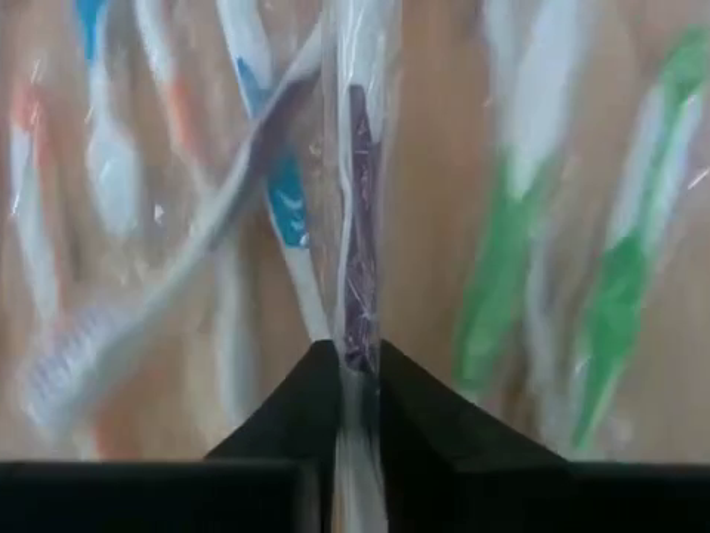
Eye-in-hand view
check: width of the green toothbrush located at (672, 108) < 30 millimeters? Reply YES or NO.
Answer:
YES
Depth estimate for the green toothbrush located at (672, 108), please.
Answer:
I'd say 13.8 centimeters.
